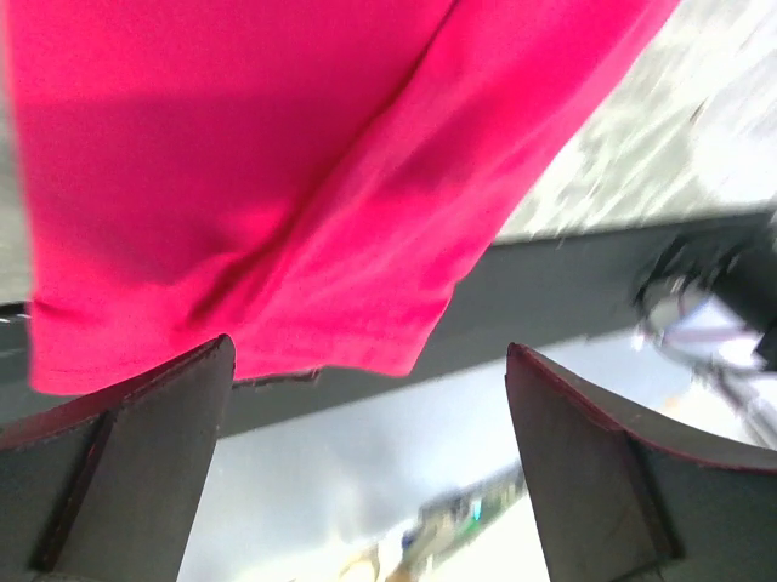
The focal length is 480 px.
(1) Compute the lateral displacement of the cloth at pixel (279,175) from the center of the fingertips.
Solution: 3.1 centimetres left.
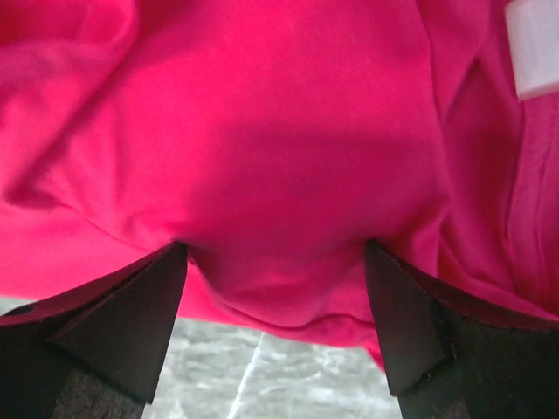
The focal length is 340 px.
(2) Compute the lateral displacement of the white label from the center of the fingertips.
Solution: 7.8 centimetres right.
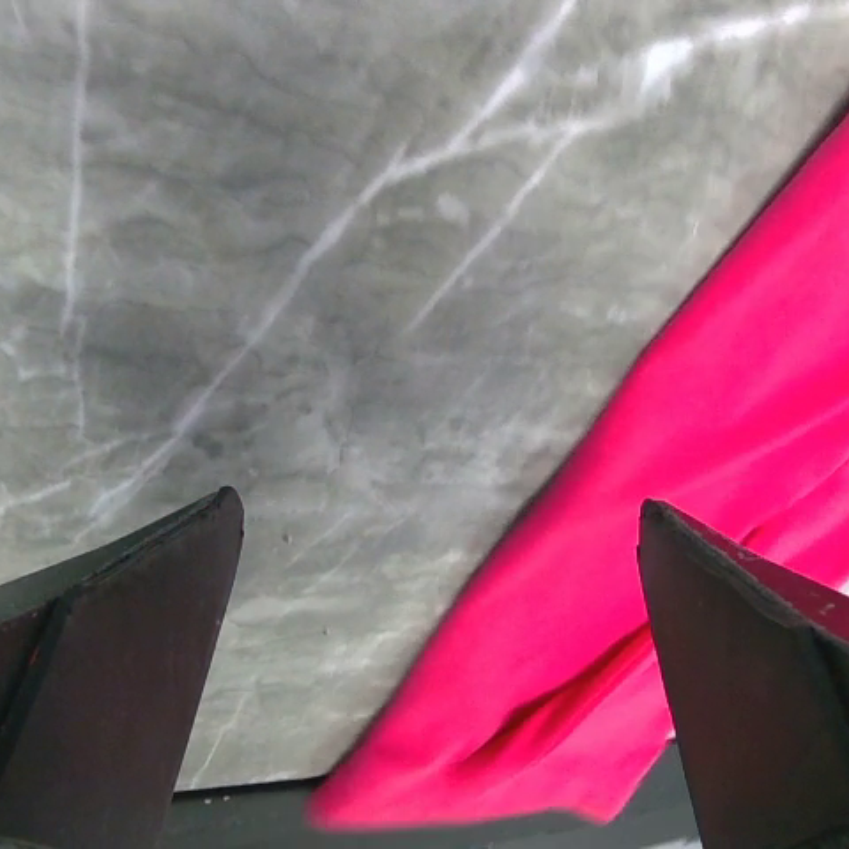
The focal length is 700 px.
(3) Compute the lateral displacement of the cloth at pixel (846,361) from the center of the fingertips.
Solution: 12.3 centimetres right.
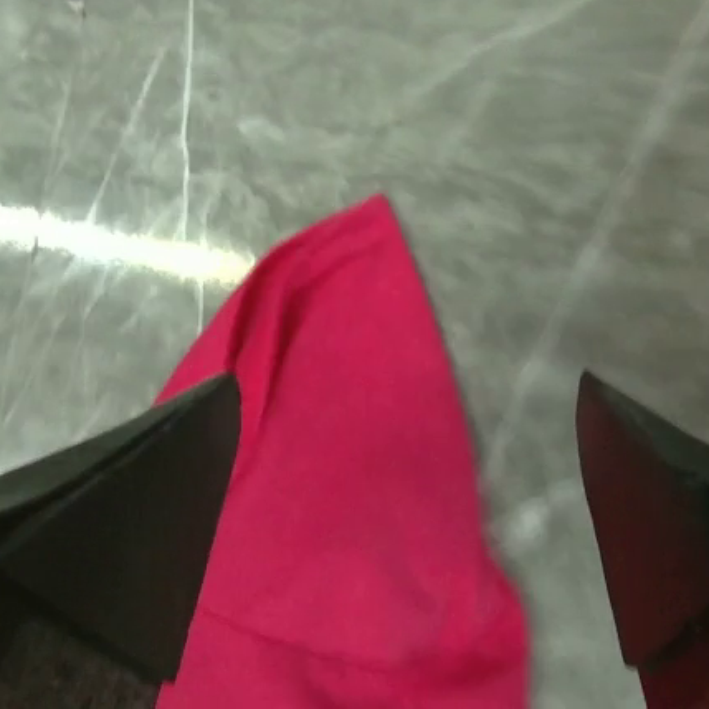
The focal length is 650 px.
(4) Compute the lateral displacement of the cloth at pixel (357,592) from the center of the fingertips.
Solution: 2.5 centimetres left.
